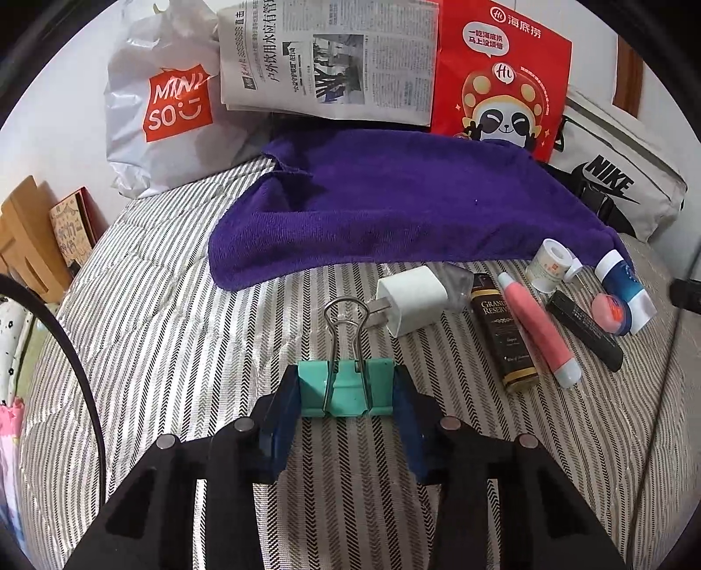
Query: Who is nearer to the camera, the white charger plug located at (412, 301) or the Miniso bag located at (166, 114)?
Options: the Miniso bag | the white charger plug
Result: the white charger plug
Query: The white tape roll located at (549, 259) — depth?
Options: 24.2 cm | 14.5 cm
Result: 14.5 cm
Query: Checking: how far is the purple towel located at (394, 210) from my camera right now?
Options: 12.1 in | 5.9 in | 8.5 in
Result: 5.9 in
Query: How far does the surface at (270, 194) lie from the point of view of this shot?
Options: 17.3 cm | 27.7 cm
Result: 17.3 cm
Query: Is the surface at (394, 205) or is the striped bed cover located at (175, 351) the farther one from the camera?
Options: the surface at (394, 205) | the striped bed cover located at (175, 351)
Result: the surface at (394, 205)
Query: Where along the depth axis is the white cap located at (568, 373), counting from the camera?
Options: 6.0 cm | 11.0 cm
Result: 11.0 cm
